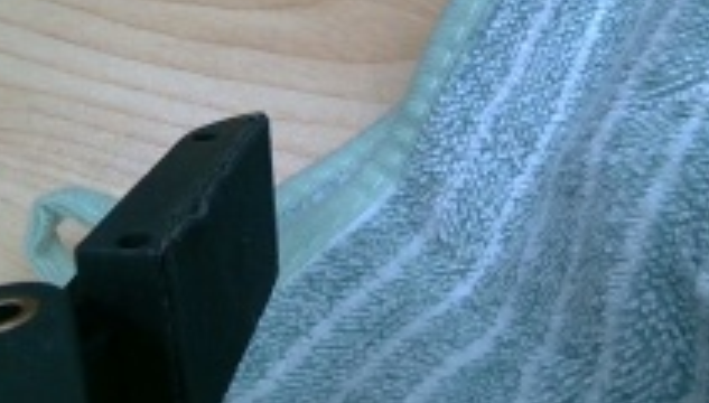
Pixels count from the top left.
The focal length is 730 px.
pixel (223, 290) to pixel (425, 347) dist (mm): 58
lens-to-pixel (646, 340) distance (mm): 114
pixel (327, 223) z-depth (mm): 153
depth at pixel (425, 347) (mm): 133
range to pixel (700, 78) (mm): 125
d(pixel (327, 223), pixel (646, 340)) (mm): 67
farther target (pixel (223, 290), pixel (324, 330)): pixel (324, 330)
